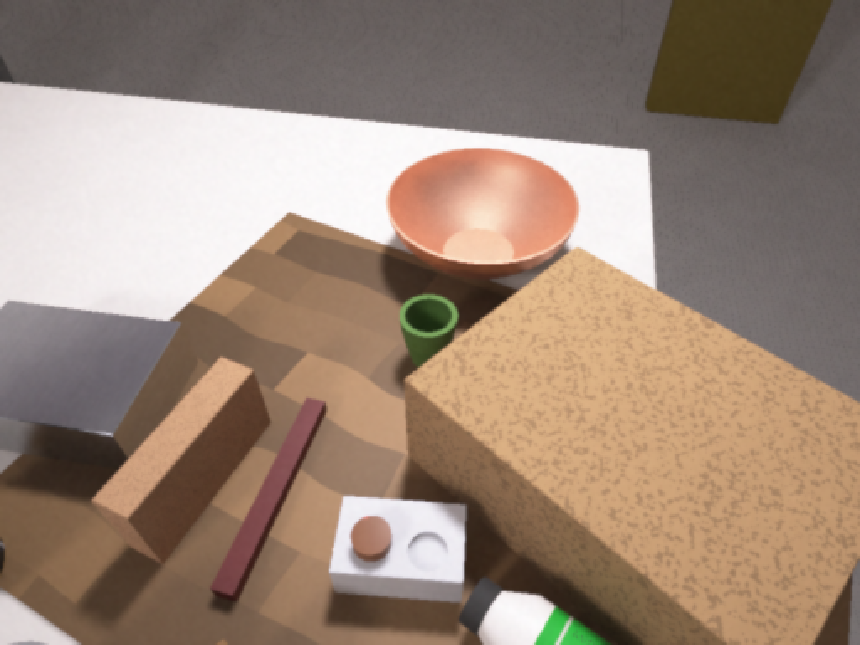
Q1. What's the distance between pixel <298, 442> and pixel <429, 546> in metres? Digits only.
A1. 0.131

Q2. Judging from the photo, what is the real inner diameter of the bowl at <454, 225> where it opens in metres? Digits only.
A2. 0.175

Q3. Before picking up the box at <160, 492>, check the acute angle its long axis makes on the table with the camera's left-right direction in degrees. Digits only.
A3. 65

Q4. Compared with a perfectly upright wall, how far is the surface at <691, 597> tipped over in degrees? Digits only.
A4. 90

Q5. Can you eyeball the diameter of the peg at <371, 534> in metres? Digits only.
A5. 0.025

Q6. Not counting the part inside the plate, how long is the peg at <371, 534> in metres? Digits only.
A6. 0.011

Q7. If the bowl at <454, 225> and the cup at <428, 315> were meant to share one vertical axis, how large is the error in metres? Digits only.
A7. 0.146

